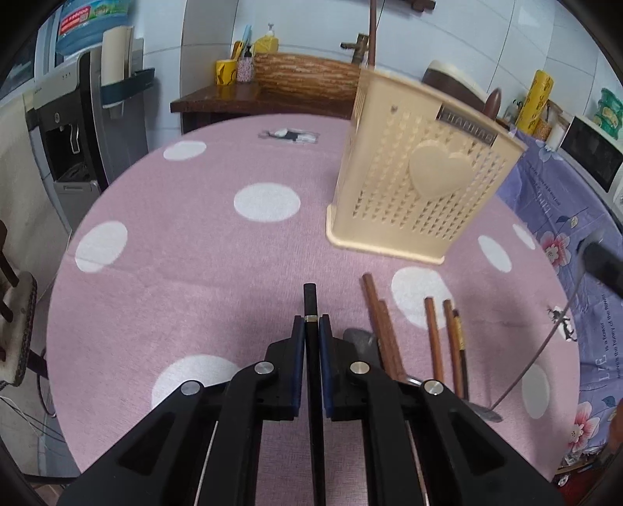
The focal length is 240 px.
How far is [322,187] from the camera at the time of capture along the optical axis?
0.280 m

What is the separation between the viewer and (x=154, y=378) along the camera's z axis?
0.382 ft

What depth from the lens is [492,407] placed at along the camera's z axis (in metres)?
0.133

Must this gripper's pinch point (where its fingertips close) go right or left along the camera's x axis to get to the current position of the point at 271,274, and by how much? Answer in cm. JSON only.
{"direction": "left", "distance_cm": 3.2}

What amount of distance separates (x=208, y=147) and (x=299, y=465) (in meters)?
0.392

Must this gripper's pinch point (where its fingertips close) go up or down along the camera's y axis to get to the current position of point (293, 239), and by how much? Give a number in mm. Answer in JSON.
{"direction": "up", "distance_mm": 55}

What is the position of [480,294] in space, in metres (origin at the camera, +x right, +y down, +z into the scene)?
(0.185, 0.036, 0.214)

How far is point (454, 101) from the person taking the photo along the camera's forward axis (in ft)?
0.347

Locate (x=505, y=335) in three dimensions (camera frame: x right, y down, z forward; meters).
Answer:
(0.206, 0.079, 0.183)

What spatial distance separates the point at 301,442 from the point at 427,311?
144 millimetres

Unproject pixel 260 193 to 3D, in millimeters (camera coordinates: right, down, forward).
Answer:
(-57, -75, 252)

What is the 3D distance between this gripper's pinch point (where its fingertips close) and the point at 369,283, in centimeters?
7.3

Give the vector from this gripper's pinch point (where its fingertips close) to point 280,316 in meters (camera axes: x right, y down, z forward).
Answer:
(-0.022, 0.004, 0.035)

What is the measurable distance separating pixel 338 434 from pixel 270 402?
0.282 ft

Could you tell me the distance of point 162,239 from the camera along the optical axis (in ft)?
0.616

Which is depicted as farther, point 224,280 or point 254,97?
point 254,97

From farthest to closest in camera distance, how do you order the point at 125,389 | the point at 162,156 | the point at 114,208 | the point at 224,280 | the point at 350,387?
the point at 162,156, the point at 114,208, the point at 224,280, the point at 125,389, the point at 350,387

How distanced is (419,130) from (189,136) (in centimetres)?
37.4

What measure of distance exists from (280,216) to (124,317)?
0.170 meters

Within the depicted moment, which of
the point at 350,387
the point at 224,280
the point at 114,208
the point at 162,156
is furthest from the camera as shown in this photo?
the point at 162,156

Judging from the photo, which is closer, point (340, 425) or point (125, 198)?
point (340, 425)

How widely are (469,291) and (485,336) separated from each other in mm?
53

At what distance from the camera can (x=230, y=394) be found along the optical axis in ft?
0.209

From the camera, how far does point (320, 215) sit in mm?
243

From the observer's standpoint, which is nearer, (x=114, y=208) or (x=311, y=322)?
(x=311, y=322)

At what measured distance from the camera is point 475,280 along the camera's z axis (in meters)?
0.226

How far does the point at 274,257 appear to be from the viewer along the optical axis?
19.9cm
